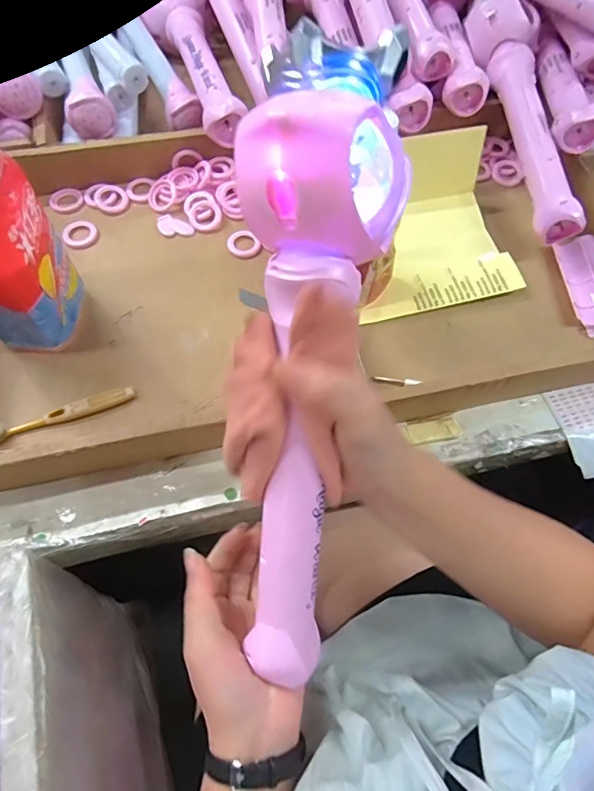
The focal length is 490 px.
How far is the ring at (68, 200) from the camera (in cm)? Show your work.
Edge pixels: (48, 202), (84, 202)
Actual span ~ 4.4 cm
Span in the image = 84 - 48 = 36 px
Depth = focal length * actual span / span in the image = 490 * 4.4 / 36 = 59.9 cm
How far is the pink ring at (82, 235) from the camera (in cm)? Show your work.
Edge pixels: (62, 235), (99, 235)
Actual span ~ 4.2 cm
Span in the image = 99 - 62 = 37 px
Depth = focal length * actual span / span in the image = 490 * 4.2 / 37 = 55.6 cm
